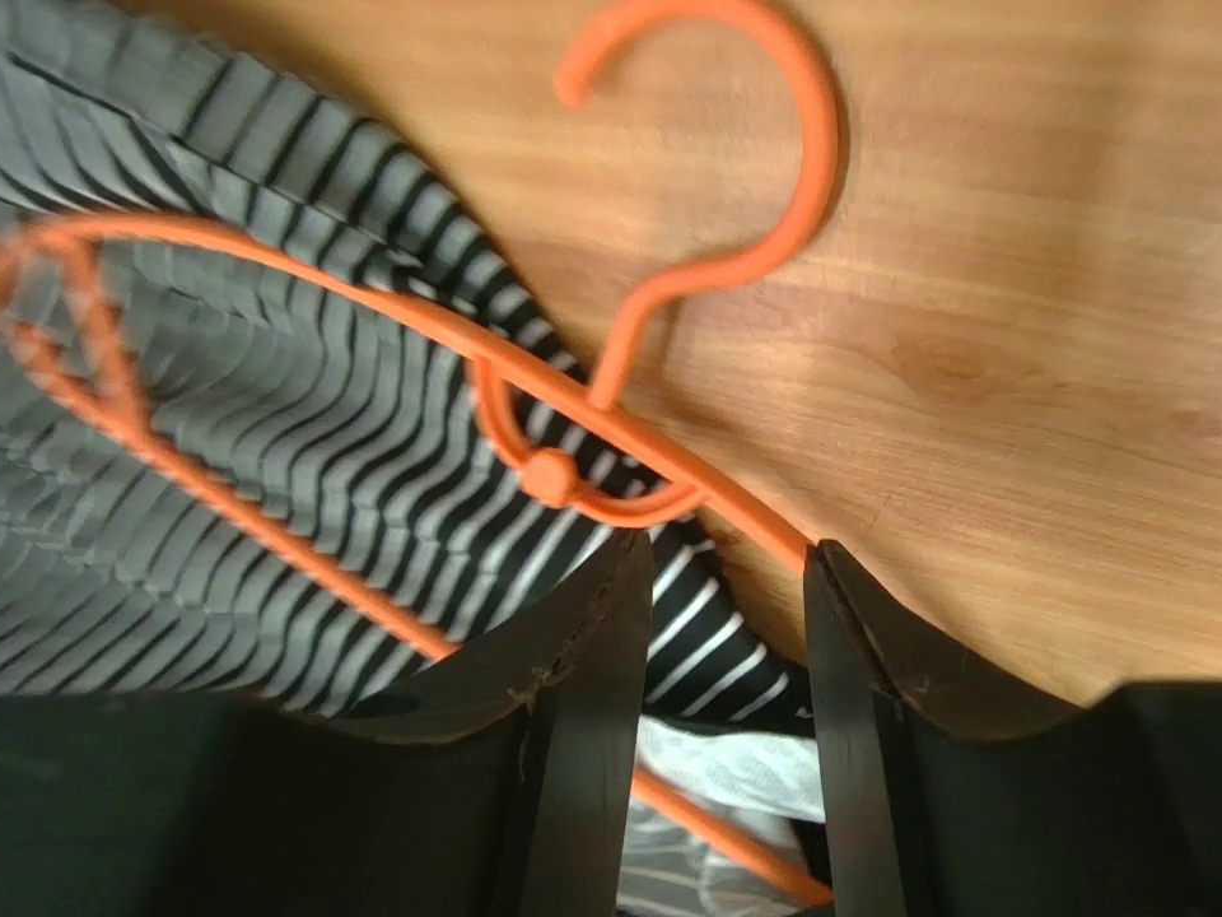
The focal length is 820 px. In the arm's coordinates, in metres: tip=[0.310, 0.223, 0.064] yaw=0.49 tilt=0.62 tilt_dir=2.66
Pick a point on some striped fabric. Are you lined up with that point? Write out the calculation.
Striped fabric: pixel (99, 590)
Where the gripper would land if it went straight down: (799, 459)
Error right in the image ~ -0.231 m
Error up in the image ~ -0.068 m
Image right, in the arm's axes = (cos(yaw), sin(yaw)) = (cos(0.49), sin(0.49)) = (0.882, 0.471)
Image up, in the arm's axes = (-sin(yaw), cos(yaw)) = (-0.471, 0.882)
Move = error right * image right + error up * image up = -0.231 * (0.882, 0.471) + (-0.068) * (-0.471, 0.882) = (-0.172, -0.169) m
Goal = tip + move = (0.310, 0.223) + (-0.172, -0.169) = (0.138, 0.054) m
Length of the move = sqrt((-0.172)**2 + (-0.169)**2) = 0.241 m
Lined up (within 0.02 m)? 0.241 >= 0.02, so no
